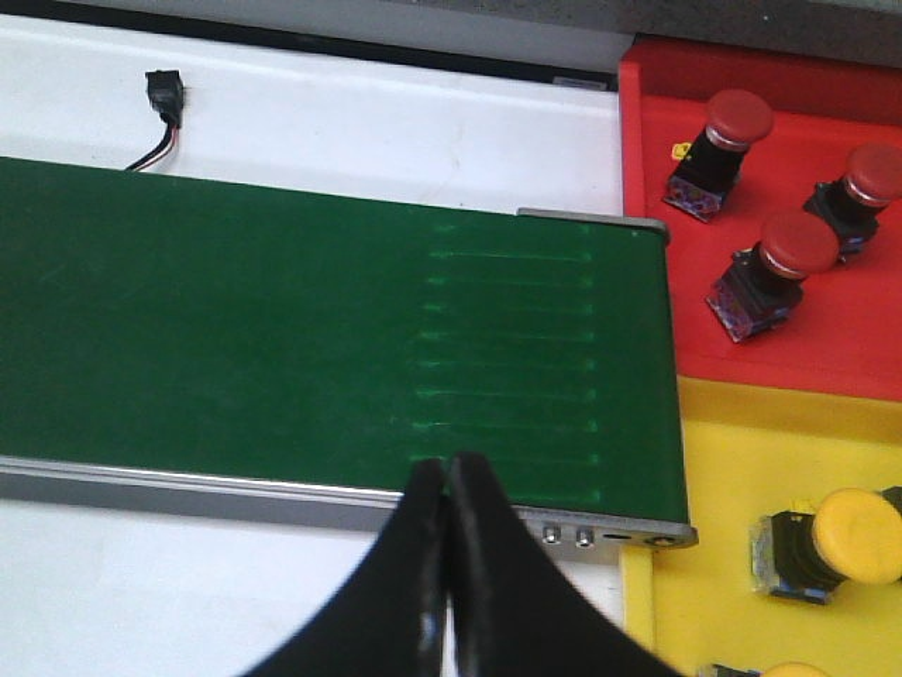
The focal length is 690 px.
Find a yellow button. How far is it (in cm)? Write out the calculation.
Pixel: (856, 529)
Edges: (857, 490), (857, 581)
Span in pixels = 581 - 490 = 91 px
Physical span ~ 3.7 cm
Distance = focal length * physical span / span in pixels = 690 * 3.7 / 91 = 28.1 cm
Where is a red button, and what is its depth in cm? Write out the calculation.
Pixel: (740, 116)
Edges: (708, 116), (773, 116)
Span in pixels = 773 - 708 = 65 px
Physical span ~ 3.5 cm
Distance = focal length * physical span / span in pixels = 690 * 3.5 / 65 = 37.2 cm
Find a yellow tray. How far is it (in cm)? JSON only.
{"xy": [768, 450], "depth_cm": 37.2}
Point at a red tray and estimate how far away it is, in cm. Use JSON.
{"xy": [837, 346], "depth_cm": 40.5}
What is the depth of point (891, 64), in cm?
44.5
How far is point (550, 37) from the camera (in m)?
0.477
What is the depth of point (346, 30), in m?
0.489
